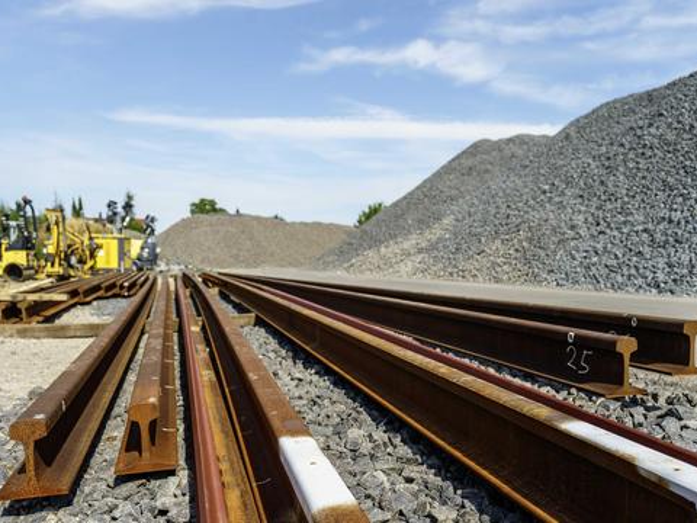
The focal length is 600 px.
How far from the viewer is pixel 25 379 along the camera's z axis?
18.6ft

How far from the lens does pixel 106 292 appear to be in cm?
1451

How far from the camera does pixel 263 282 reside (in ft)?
61.8

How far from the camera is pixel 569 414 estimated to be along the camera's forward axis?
2.83 meters

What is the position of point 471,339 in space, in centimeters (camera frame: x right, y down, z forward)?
(126, 80, 624)

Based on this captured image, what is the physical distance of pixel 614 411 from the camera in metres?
3.81

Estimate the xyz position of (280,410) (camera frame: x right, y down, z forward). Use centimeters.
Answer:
(-31, 68, 276)

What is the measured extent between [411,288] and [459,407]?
12683 millimetres

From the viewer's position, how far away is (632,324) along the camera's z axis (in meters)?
5.08

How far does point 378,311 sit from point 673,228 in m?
11.4

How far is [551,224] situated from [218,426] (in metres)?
20.1

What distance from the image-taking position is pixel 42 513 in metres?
2.72

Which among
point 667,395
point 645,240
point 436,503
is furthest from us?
point 645,240

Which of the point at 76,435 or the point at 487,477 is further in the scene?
the point at 76,435

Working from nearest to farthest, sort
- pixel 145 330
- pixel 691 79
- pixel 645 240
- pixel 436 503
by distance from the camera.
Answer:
pixel 436 503
pixel 145 330
pixel 645 240
pixel 691 79

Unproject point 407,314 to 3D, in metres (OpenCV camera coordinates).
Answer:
(0.77, 0.70, 7.93)

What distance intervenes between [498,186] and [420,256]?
25.3ft

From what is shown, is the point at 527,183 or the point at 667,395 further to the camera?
the point at 527,183

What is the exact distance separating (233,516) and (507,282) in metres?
17.6

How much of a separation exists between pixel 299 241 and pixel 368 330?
199 feet

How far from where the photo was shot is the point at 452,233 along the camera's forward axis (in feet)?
94.1

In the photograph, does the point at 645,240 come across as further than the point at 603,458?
Yes

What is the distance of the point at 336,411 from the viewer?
4136 millimetres
